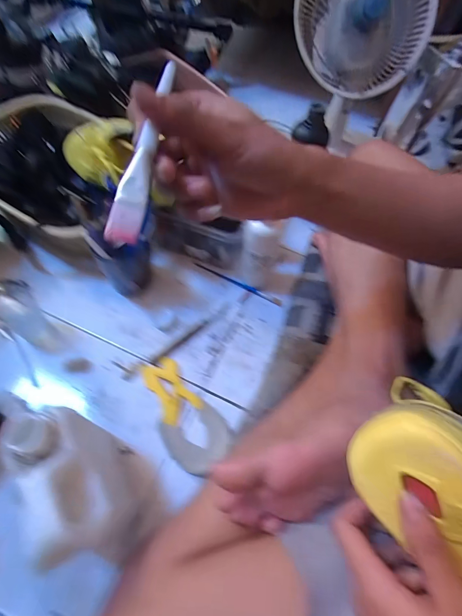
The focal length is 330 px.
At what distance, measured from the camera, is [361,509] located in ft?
0.816

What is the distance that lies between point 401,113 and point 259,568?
0.836 meters

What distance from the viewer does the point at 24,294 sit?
528mm

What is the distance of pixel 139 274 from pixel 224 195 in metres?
0.299

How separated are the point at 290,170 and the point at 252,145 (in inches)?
1.30

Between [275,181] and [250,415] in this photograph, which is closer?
[275,181]

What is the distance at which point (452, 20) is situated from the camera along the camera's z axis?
2.261 ft

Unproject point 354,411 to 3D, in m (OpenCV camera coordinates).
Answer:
(0.124, 0.104, 0.330)

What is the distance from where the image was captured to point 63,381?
1.520 ft

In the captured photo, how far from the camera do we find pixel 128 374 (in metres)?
0.478

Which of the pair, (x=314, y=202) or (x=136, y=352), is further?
(x=136, y=352)

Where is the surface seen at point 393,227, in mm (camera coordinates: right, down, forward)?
(145, -72, 294)

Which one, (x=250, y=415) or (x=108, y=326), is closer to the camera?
(x=250, y=415)

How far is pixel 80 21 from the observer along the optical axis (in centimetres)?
93.9

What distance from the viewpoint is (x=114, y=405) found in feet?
1.505

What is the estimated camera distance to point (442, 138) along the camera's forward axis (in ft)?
2.173

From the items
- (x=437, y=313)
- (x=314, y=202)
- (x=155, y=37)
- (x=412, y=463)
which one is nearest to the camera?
(x=412, y=463)

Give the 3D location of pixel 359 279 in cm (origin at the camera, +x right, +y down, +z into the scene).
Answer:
(16.5, -3.7, 42.3)

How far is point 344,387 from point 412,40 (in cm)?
60.7

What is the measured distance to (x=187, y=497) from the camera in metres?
0.388

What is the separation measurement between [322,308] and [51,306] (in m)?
0.426

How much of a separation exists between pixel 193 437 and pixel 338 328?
0.830 ft

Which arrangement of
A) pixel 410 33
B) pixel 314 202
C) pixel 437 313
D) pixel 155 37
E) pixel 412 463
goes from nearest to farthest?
pixel 412 463, pixel 314 202, pixel 437 313, pixel 410 33, pixel 155 37
